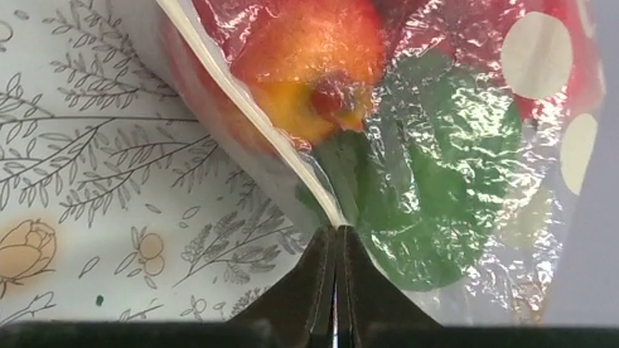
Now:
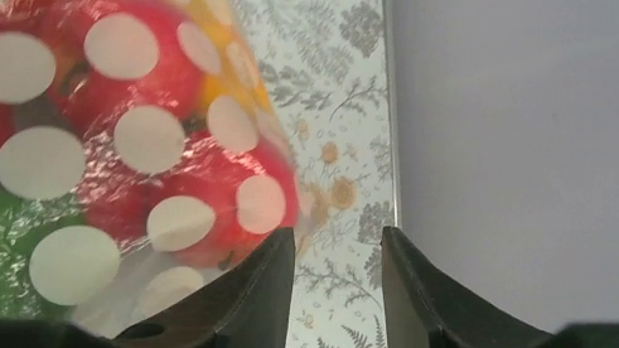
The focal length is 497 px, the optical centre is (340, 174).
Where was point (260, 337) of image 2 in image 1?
on the gripper
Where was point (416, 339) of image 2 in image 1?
on the gripper
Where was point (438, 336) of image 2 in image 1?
on the gripper
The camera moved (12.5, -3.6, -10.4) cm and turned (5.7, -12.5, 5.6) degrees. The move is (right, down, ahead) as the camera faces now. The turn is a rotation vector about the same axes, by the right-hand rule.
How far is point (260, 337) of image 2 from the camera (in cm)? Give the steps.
Match in image 1: it moves with the camera, so can't triangulate
Depth by eye: about 7.9 cm
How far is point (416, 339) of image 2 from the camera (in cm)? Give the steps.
Match in image 1: it moves with the camera, so can't triangulate
Depth by eye: about 6.8 cm
